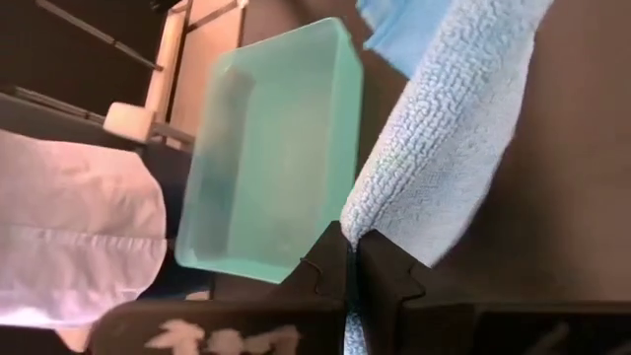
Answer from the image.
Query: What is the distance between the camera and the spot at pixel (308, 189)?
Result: approx. 354 millimetres
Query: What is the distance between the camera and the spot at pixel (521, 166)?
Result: approx. 248 millimetres
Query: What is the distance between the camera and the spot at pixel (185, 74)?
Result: approx. 2278 millimetres
